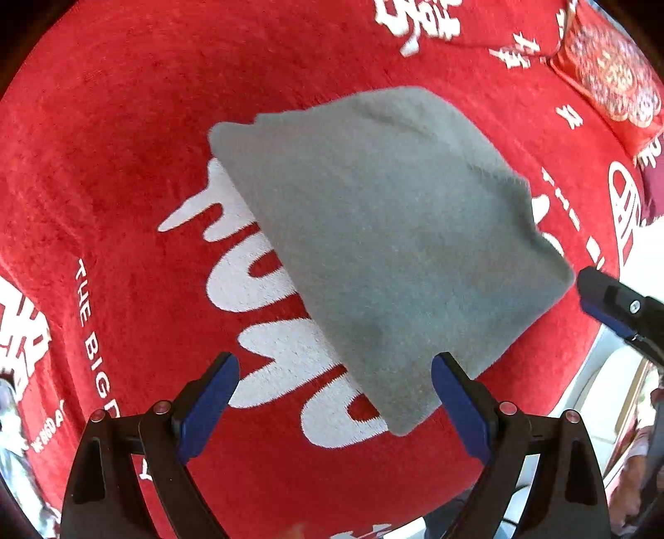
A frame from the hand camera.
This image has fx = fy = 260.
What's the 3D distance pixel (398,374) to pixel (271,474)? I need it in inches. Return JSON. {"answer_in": 5}
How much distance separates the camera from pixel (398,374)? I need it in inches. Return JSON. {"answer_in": 6}
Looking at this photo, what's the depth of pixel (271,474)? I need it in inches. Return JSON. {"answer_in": 6}
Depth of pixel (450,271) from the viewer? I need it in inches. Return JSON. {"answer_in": 6}
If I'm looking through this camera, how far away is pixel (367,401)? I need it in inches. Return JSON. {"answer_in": 7}
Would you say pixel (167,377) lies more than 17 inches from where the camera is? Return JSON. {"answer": false}
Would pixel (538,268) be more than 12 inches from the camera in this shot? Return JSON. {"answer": false}
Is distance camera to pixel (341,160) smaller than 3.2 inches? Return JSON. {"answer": false}
